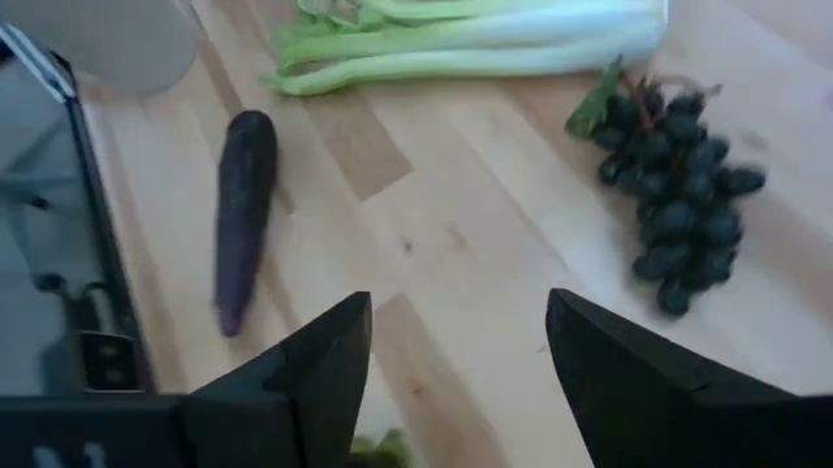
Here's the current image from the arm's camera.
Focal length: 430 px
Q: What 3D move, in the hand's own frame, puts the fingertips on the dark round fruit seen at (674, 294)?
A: right by 12.6 cm, then down by 5.5 cm, then forward by 10.7 cm
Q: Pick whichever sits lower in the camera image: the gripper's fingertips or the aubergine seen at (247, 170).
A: the gripper's fingertips
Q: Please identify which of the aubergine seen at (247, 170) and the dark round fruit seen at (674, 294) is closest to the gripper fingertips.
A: the dark round fruit
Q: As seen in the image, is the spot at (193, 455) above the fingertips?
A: no
